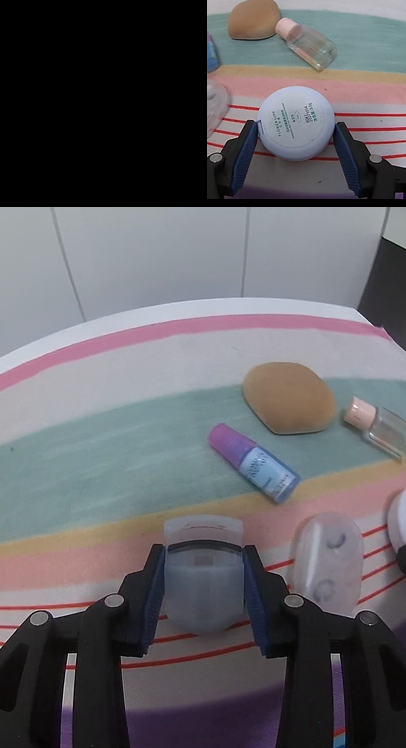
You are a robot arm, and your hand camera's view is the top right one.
With the gripper opened to 0.02 metres, will the round compact at (296, 122) fit between the fingers?
no
